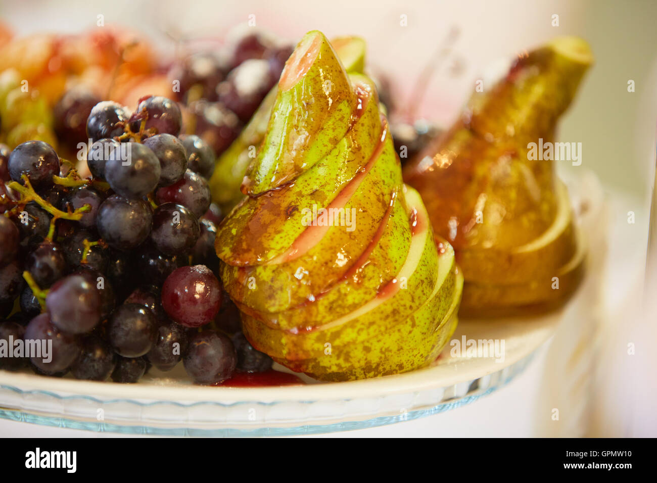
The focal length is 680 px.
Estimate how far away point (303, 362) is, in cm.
21.4
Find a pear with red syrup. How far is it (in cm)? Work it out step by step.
Position in the image: (336, 236)
Endpoints: (304, 36), (363, 378)
Apparent span = √((363 − 304)² + (378 − 36)²) = 347 px
Actual span ≈ 10.8 cm
Depth = focal length × actual span ÷ apparent span = 680 × 10.8 ÷ 347 = 21.2 cm
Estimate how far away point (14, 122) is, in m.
0.296
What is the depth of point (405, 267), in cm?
21.2
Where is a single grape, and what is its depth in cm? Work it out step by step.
Position in the image: (192, 295)
Endpoints: (188, 267), (195, 327)
Apparent span = √((195 − 188)² + (327 − 267)²) = 60 px
Actual span ≈ 1.9 cm
Depth = focal length × actual span ÷ apparent span = 680 × 1.9 ÷ 60 = 21.5 cm
